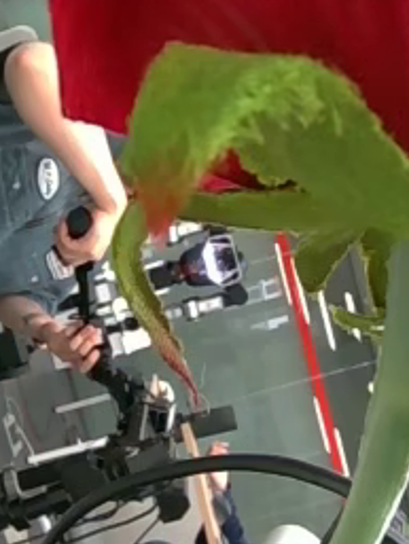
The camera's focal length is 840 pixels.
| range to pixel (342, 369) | 510cm |
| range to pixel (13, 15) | 488cm |
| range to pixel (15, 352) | 450cm |
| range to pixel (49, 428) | 480cm |
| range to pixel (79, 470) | 115cm |
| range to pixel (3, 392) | 445cm |
